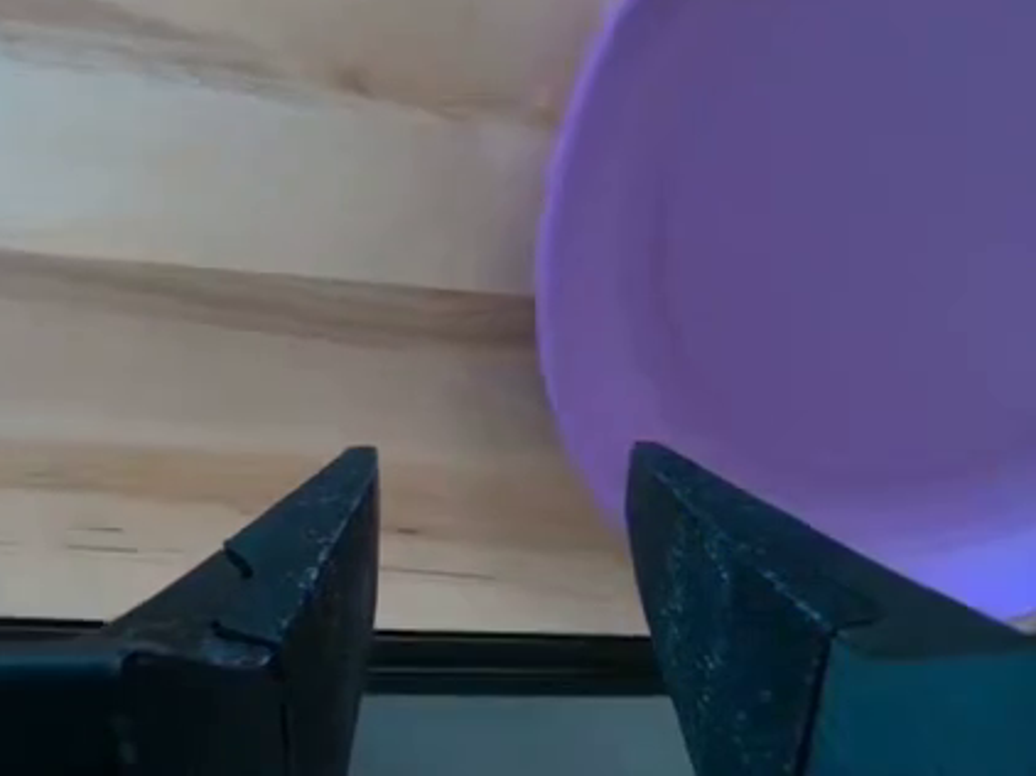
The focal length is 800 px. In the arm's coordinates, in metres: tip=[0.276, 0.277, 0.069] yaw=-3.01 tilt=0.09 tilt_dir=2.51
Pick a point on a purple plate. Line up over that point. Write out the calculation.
Purple plate: pixel (872, 244)
Where the gripper would land: (456, 281)
Offset right in the image ≈ 0.095 m
Offset up in the image ≈ 0.009 m
Image right, in the arm's axes = (cos(yaw), sin(yaw)) = (cos(-3.01), sin(-3.01)) = (-0.991, -0.131)
Image up, in the arm's axes = (-sin(yaw), cos(yaw)) = (0.131, -0.991)
Move = offset right · image right + offset up · image up = 0.095 · (-0.991, -0.131) + 0.009 · (0.131, -0.991) = (-0.093, -0.021) m
Target = tip + move = (0.276, 0.277) + (-0.093, -0.021) = (0.183, 0.256) m
Length of the move = √((-0.093)² + (-0.021)²) = 0.095 m
Lined up before the move (within 0.02 m)? 0.095 ≥ 0.02, so no
